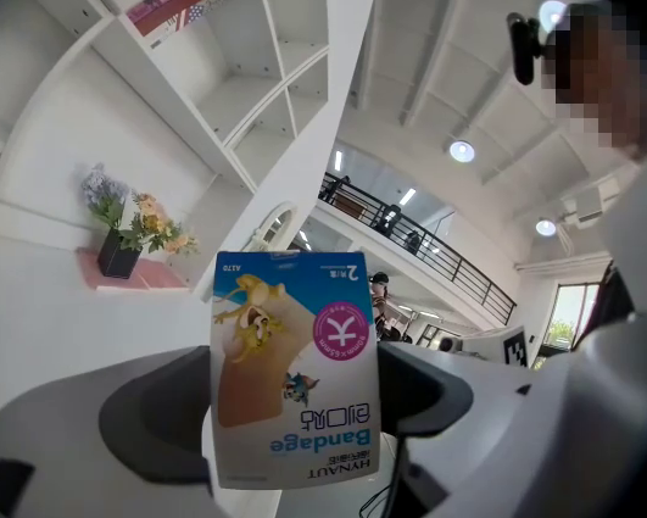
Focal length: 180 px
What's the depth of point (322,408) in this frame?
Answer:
7.9 centimetres
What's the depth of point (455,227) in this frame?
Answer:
487.6 centimetres
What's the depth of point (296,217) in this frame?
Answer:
207.0 centimetres
